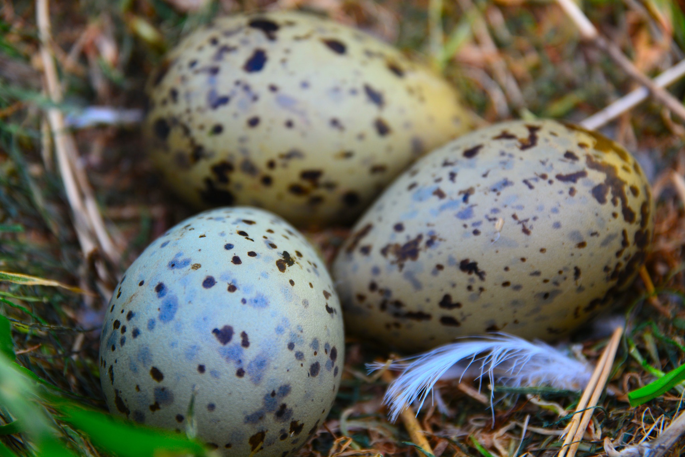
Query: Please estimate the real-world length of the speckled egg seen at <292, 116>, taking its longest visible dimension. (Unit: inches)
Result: 2.7 inches
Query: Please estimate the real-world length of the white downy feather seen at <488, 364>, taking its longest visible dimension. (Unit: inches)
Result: 1.5 inches
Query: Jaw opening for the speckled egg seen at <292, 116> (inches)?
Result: 1.7 inches
